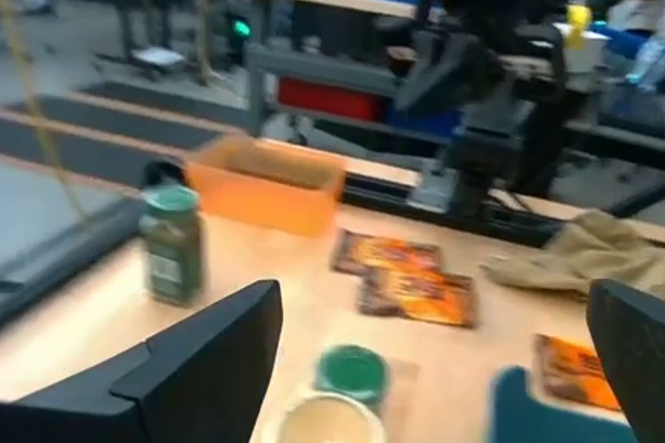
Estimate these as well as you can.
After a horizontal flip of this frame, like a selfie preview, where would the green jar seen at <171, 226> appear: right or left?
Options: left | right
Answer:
right
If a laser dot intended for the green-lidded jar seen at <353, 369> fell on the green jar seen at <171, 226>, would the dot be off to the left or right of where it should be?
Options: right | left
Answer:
left
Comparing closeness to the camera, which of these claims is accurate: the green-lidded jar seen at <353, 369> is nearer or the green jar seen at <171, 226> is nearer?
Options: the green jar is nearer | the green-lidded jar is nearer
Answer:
the green-lidded jar is nearer
